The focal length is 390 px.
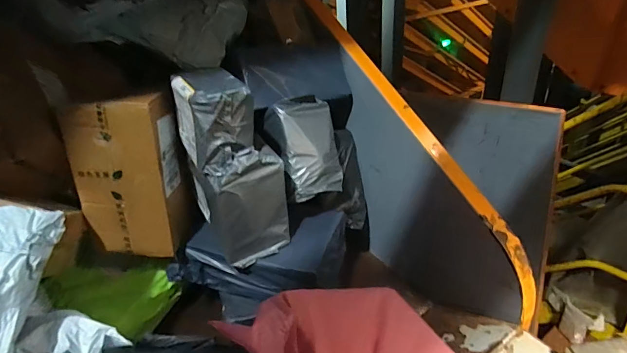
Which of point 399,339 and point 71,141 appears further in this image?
point 71,141

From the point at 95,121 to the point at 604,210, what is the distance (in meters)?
1.539

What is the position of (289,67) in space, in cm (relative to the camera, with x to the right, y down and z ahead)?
(-4.7, -21.2, 75.3)

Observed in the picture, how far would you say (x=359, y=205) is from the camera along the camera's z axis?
84.7 cm

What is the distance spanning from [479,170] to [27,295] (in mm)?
1384

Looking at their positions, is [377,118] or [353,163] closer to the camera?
[377,118]

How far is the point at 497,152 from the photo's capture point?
1376 millimetres

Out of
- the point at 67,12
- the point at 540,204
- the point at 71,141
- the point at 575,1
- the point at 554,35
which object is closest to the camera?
the point at 71,141

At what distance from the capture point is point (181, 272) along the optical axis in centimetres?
71.2

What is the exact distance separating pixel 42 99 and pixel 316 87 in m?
0.473

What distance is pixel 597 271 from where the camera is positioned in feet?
4.720

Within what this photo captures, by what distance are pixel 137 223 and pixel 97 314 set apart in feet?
0.729

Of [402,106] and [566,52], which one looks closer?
[402,106]

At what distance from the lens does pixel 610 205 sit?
1.311m

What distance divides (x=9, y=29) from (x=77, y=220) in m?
0.324

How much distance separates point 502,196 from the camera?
136.3cm

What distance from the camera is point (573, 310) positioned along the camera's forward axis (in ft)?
4.914

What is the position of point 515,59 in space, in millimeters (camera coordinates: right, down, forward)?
(659, -381, 1261)

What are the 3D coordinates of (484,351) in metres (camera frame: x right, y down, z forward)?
(0.272, 0.278, 0.615)

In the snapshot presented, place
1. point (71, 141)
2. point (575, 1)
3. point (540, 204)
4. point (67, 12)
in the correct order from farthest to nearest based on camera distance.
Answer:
point (575, 1) → point (540, 204) → point (67, 12) → point (71, 141)

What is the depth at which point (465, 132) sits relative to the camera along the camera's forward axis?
4.850 feet

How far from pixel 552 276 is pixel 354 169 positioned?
1214 mm

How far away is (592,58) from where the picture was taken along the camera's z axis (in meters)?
1.994
